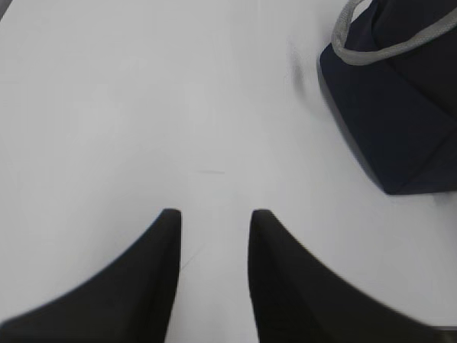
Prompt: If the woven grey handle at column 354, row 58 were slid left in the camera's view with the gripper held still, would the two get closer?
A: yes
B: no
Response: A

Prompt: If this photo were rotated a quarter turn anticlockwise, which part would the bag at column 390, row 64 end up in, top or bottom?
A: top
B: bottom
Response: A

